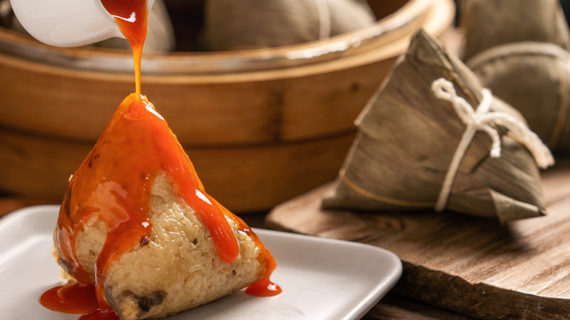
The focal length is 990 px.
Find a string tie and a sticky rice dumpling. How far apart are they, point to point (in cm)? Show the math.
String tie: at (485, 126), depth ≈ 41.1 cm
Sticky rice dumpling: at (434, 142), depth ≈ 41.6 cm
Difference across the image ≈ 2.1 cm
Depth difference = 41.6 - 41.1 = 0.5 cm
Total distance = √(difference across the image² + depth difference²) = √(2.1² + 0.5²) = 2.2 cm
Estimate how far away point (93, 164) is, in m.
0.346
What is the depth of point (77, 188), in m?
0.347
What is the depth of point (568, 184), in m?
0.458
